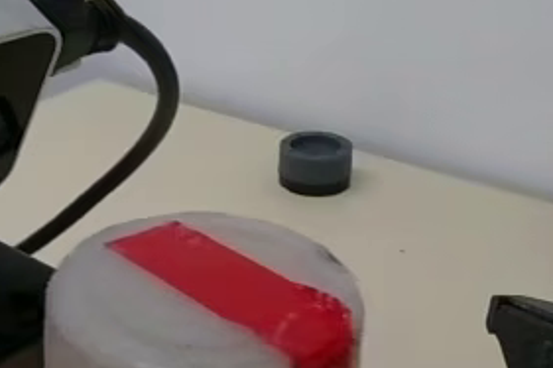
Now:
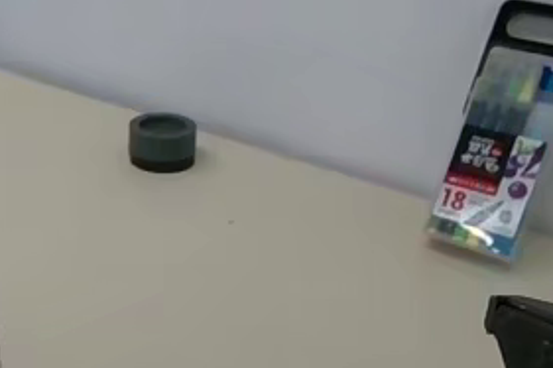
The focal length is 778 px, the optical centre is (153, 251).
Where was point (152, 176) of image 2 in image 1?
[305, 200]
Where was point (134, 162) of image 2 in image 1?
[285, 185]
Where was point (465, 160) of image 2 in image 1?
out of view
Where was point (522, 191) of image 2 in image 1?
out of view
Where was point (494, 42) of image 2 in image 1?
out of view
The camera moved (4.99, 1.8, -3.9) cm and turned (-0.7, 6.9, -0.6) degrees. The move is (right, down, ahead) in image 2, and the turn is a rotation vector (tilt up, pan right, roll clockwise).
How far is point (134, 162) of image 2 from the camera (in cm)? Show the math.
In image 1: (285, 185)
Lens distortion: small
With the camera's turn undone = (285, 185) rotated by (0.7, -6.9, 0.6) degrees = (191, 177)
Shift in x = 191 - 134 = 57 px
Pixels from centre = 191 - 153 = 38 px
Depth = (focal length × move right - pixels from centre × move ahead) / shift = (778 × 4.99 - 38 × (-3.9)) / 57 = (3882.22 - (-148.2)) / 57 = 4030.42 / 57 = 70.7 cm
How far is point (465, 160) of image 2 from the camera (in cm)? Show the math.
In image 1: out of view, so can't triangulate
Depth by eye ≈ 57.1 cm
